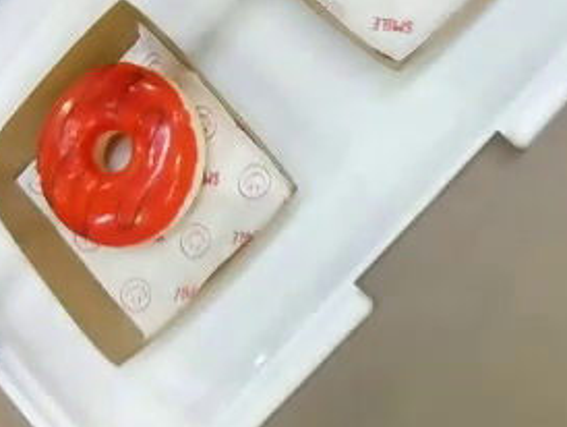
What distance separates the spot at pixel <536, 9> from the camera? 34.5 centimeters.
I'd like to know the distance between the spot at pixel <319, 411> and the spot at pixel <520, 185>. I get 15.3 centimeters.
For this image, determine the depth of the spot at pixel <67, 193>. 37.4 centimeters.
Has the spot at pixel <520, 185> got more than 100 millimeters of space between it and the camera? Yes
